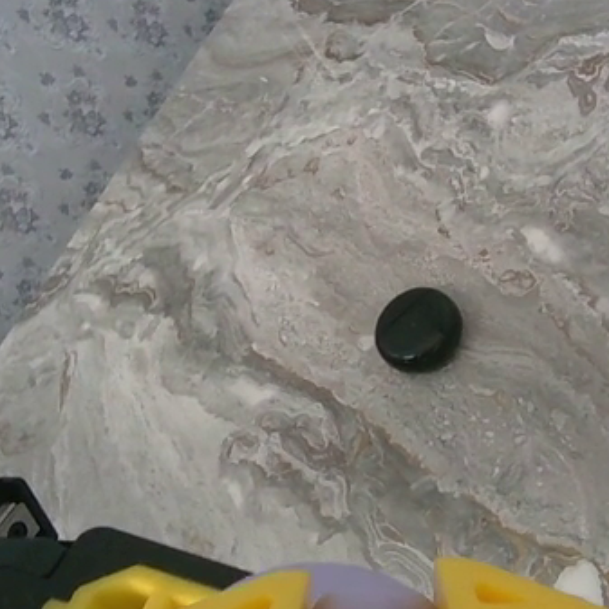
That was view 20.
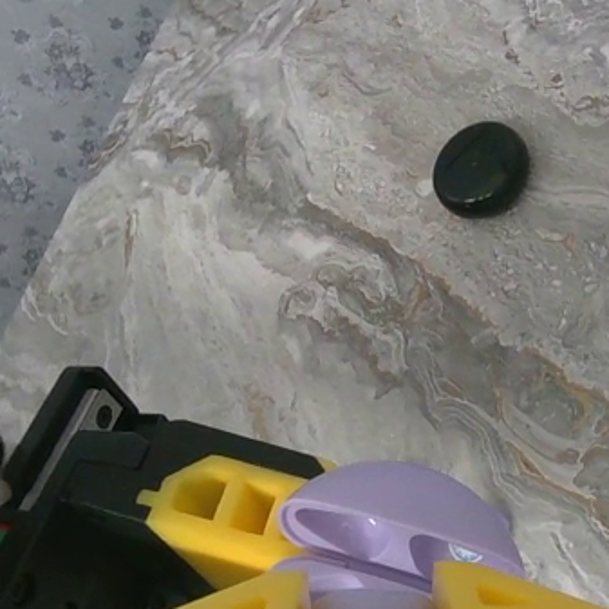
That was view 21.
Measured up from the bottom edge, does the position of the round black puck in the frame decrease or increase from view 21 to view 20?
decrease
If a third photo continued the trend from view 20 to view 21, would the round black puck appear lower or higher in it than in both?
higher
